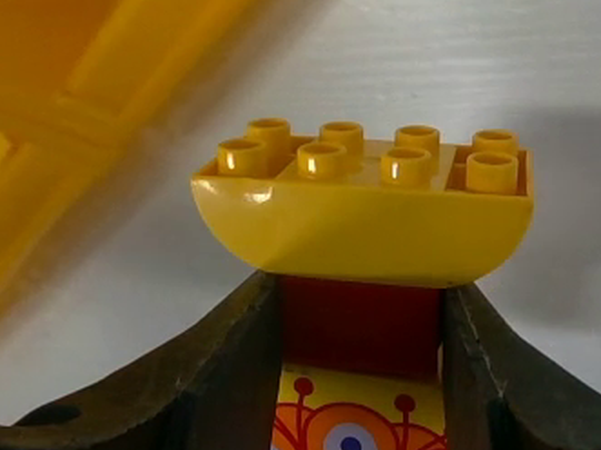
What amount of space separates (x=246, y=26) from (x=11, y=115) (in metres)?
0.08

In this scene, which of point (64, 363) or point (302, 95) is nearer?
point (302, 95)

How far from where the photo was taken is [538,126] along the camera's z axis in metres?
0.20

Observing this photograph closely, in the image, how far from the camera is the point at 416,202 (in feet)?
0.40

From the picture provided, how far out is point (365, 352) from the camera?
0.463 feet

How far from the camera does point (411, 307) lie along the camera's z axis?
0.444 feet

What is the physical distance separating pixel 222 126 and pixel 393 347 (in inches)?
5.78

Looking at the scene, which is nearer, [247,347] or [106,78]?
[247,347]

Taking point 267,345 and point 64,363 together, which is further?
point 64,363

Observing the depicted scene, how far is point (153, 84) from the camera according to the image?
230mm

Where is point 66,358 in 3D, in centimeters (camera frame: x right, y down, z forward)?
(-11.0, 6.3, 35.7)

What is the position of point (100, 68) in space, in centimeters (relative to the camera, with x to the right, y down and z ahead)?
(-6.0, -4.8, 22.4)

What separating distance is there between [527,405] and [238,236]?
6.9cm

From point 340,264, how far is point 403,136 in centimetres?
2.9

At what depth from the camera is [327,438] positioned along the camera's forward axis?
15.0 centimetres

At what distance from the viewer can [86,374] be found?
0.35 m

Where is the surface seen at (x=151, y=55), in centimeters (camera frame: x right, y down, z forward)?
(-4.4, -5.1, 22.1)

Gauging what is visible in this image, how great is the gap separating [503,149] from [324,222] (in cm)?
3.8

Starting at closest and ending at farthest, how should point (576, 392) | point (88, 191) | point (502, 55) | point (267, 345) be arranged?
point (576, 392)
point (267, 345)
point (502, 55)
point (88, 191)

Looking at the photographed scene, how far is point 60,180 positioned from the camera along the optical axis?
26.2 centimetres

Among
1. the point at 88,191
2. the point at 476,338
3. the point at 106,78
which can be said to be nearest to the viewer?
the point at 476,338

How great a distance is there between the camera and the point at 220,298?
0.29m

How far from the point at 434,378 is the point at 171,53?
0.13 meters
